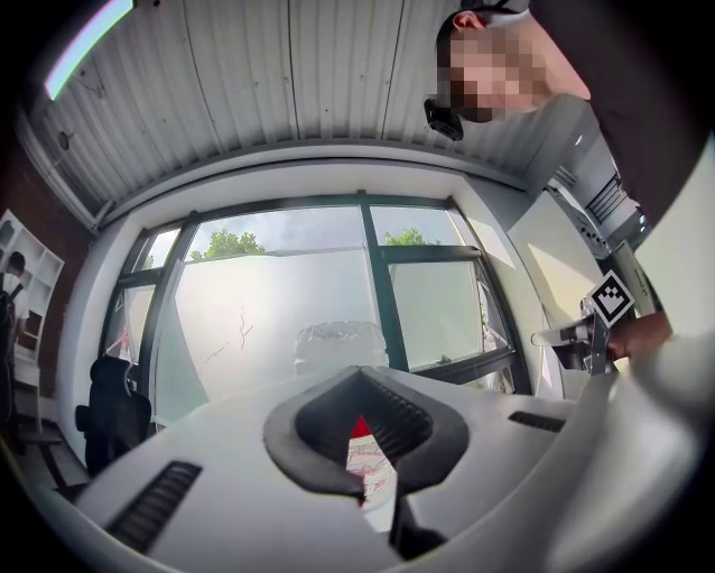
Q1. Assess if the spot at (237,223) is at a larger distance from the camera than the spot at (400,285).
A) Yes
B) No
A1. A) Yes

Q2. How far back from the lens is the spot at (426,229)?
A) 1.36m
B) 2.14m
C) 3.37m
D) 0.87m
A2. A) 1.36m

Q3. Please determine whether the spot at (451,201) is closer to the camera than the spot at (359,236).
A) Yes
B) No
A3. B) No

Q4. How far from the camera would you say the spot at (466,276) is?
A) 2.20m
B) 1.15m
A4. B) 1.15m

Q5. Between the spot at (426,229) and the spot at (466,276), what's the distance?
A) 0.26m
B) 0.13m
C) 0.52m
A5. C) 0.52m

